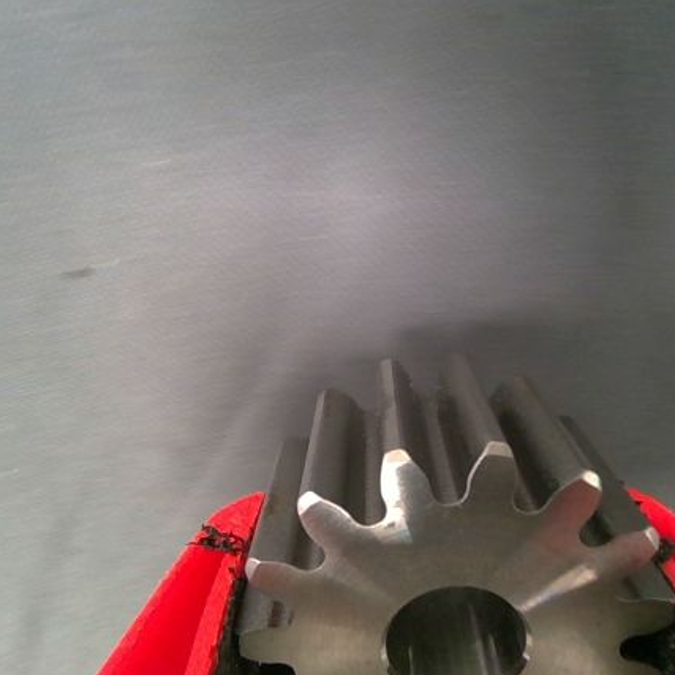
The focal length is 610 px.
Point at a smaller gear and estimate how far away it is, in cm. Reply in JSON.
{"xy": [454, 607], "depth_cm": 7.8}
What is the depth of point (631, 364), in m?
0.117
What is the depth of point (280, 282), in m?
0.101
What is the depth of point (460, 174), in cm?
9.8
